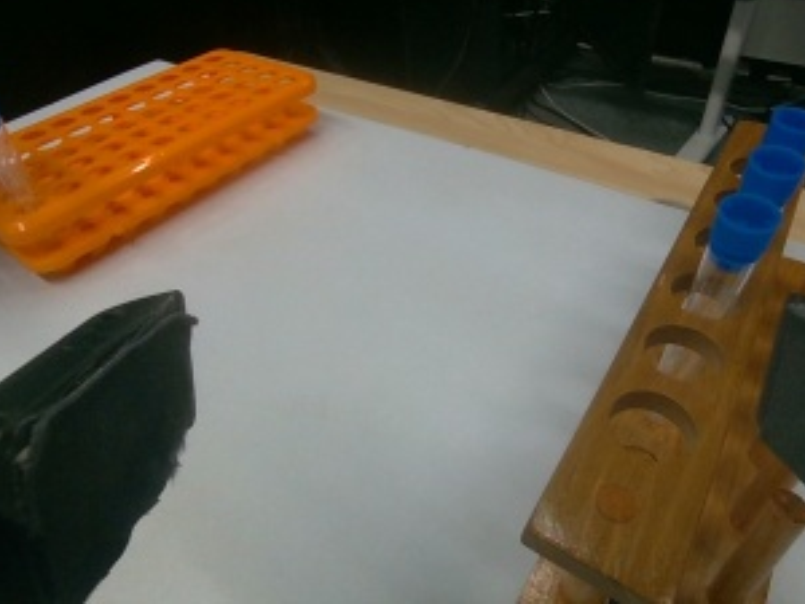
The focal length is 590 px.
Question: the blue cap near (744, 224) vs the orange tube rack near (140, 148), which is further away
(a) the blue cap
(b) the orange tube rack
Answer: (b) the orange tube rack

